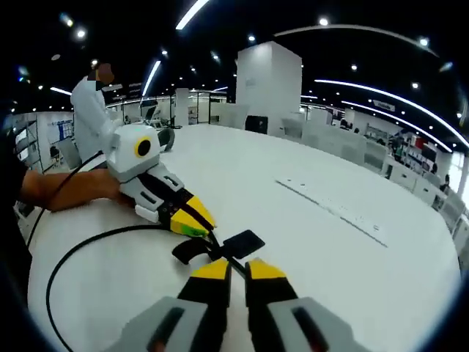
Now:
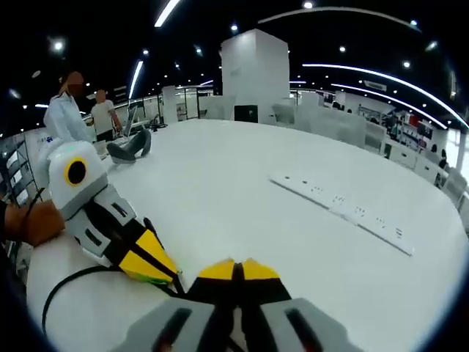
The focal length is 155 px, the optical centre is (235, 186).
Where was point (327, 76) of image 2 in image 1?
[338, 93]
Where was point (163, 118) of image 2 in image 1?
[174, 119]
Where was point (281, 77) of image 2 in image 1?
[293, 91]
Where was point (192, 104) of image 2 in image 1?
[204, 109]
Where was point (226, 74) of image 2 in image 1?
[240, 83]
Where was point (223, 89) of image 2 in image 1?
[237, 98]
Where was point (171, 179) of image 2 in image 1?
[198, 171]
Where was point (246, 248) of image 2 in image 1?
[261, 220]
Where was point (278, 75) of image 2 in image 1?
[290, 88]
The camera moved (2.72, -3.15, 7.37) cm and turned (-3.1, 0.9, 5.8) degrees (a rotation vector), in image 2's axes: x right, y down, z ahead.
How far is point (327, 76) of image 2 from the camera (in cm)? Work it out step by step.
In image 1: (338, 93)
Lens distortion: too large to triangulate
Depth: about 365.4 cm
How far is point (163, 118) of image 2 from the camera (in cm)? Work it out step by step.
In image 1: (174, 119)
Lens distortion: too large to triangulate
Depth: about 493.8 cm
